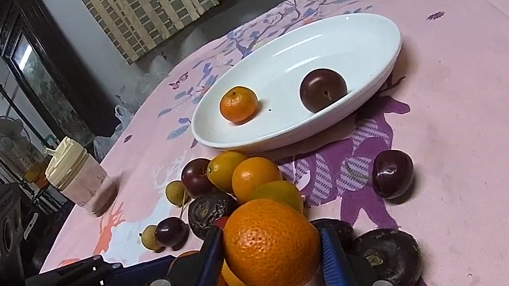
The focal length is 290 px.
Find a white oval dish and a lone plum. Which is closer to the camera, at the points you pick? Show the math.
White oval dish: at (383, 35), depth: about 27.8 cm
Lone plum: at (393, 173), depth: about 15.1 cm
Compare the depths: 15.1 < 27.8
Closer to the camera: lone plum
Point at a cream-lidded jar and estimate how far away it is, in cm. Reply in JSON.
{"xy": [79, 177], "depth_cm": 35.8}
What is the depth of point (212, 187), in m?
0.252
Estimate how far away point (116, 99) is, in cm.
159.4
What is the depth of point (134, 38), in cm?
122.6
